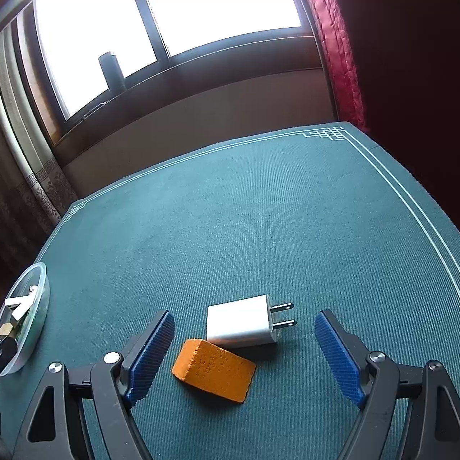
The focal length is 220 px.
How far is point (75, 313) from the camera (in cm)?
20.9
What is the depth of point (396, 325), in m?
0.122
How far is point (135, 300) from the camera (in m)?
0.200
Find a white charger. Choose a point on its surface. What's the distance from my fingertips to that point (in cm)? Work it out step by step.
Where the fingertips would meet: pixel (247, 313), depth ≈ 12.9 cm
White charger: pixel (241, 323), depth ≈ 13.4 cm
Ahead = object depth − fingertip depth = 13.4 − 12.9 = 0.5 cm
Right of the fingertips ≈ -0.4 cm
Down from the fingertips ≈ 0.8 cm
Straight-line distance = √(ahead² + right² + down²) = √(0.5² + (-0.4)² + 0.8²) = 1.0 cm
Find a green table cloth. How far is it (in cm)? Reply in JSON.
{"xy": [307, 216], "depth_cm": 21.6}
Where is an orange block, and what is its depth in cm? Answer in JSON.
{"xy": [203, 365], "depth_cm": 11.8}
